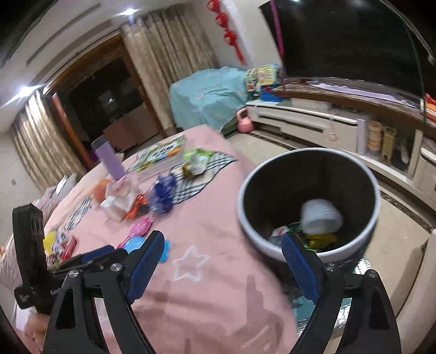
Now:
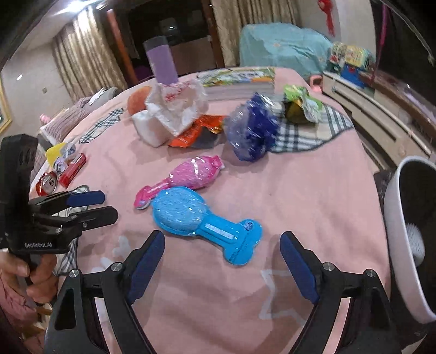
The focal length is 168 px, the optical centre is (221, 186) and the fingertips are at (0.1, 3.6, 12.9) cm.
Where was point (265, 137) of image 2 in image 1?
[165, 199]
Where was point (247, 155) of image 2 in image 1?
[161, 211]
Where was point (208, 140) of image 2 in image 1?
[145, 208]
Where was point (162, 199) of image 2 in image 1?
[128, 245]
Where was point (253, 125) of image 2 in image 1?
[157, 195]
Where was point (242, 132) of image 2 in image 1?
[155, 200]
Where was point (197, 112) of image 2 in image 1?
[134, 194]
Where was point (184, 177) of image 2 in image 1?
[136, 231]
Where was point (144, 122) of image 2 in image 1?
[108, 208]
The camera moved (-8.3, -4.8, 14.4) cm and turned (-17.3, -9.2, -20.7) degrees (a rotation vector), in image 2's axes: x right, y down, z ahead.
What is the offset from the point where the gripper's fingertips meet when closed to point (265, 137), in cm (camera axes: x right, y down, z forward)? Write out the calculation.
Match in image 1: (165, 199)
Lens distortion: too large to triangulate
Estimated depth ≈ 15.5 cm
Right of the camera ≈ 4.3 cm
Down from the camera ≈ -4.8 cm
Offset = (right, down, depth) - fingertips = (4.3, -4.8, 15.5) - (0.1, 3.6, 12.9) = (4.2, -8.4, 2.6) cm
Would the fingertips close on that exact spot? no
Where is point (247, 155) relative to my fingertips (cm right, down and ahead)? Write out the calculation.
Match in image 1: (161, 211)
Lens distortion: too large to triangulate
Estimated depth ≈ 16.8 cm
Right of the camera ≈ 2.6 cm
Down from the camera ≈ -3.3 cm
Offset = (right, down, depth) - fingertips = (2.6, -3.3, 16.8) - (0.1, 3.6, 12.9) = (2.5, -6.9, 3.9) cm
Would the fingertips close on that exact spot? no
